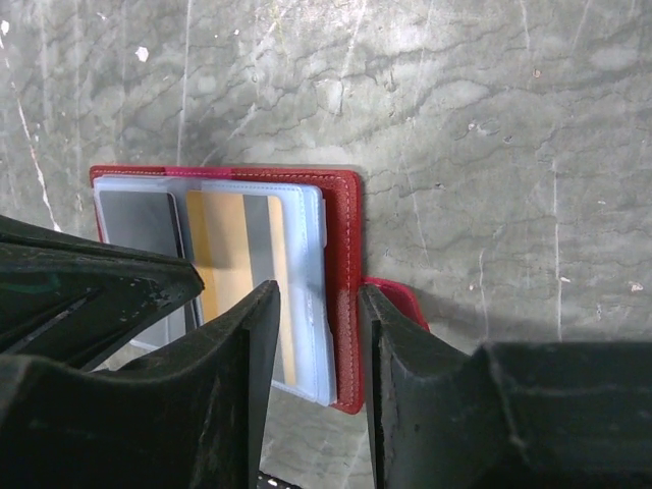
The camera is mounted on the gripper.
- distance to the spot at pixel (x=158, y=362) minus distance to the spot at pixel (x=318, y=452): -4.8 inches
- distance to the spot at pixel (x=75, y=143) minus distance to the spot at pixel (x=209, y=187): 2.0 inches
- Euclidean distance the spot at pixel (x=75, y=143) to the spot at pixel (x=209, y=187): 4.3 inches
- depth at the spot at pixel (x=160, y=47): 6.8 inches
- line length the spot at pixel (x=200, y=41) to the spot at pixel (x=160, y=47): 0.9 inches
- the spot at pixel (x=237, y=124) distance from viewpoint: 6.5 inches
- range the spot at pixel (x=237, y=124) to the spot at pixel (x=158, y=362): 4.5 inches
